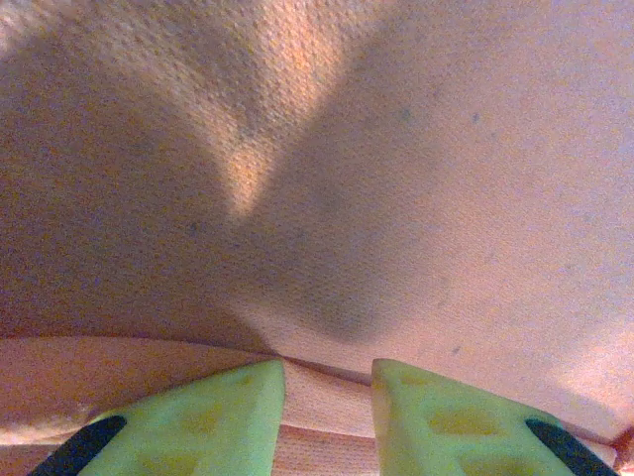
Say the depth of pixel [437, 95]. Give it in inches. roughly 3.1 inches
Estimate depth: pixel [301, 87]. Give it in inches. roughly 2.6 inches
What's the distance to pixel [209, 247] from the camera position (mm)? roughly 74 millimetres
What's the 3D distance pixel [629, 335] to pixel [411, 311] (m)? roughly 0.140 metres
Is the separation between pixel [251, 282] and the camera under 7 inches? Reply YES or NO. YES
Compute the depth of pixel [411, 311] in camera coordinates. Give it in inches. roughly 4.1 inches
